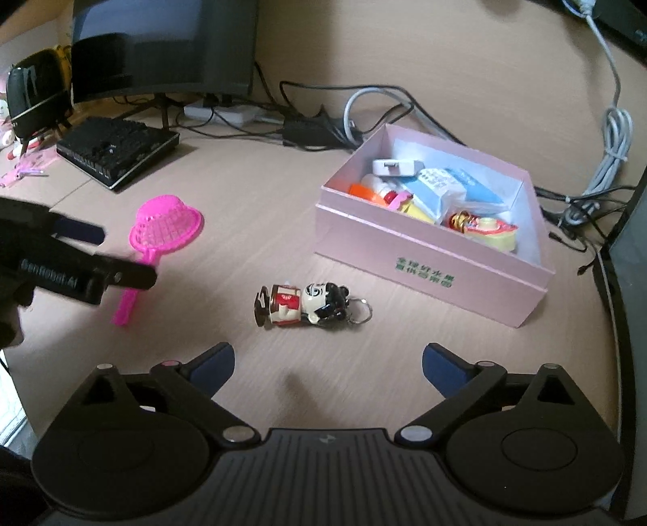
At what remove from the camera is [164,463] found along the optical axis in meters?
0.043

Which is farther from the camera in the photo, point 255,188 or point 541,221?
point 255,188

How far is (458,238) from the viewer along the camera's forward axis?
196 mm

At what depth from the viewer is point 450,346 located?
204mm

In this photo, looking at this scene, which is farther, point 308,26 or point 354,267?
point 308,26

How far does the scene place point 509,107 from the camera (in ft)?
0.972

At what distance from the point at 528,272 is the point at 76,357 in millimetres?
339

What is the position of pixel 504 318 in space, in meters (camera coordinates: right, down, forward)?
(0.149, 0.033, 0.215)

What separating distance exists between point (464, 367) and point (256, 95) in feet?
1.789

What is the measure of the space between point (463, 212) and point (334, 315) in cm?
17.5

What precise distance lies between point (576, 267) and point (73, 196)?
0.669 metres

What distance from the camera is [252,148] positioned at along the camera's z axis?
407mm

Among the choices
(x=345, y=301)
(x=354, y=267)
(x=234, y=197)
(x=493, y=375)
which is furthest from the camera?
(x=234, y=197)

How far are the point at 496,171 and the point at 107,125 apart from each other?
2.021 feet

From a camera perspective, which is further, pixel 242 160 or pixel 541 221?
pixel 242 160

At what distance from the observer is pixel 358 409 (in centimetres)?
17.1

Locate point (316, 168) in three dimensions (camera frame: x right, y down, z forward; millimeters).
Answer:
(-5, -135, 368)

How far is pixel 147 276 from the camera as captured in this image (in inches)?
6.27

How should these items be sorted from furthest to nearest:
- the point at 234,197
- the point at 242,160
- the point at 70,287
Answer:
the point at 242,160 → the point at 234,197 → the point at 70,287

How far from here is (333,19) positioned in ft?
1.089

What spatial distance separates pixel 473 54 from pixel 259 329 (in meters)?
0.402

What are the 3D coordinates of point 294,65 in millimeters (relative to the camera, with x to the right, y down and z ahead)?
(-40, -341, 411)

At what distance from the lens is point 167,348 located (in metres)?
0.189
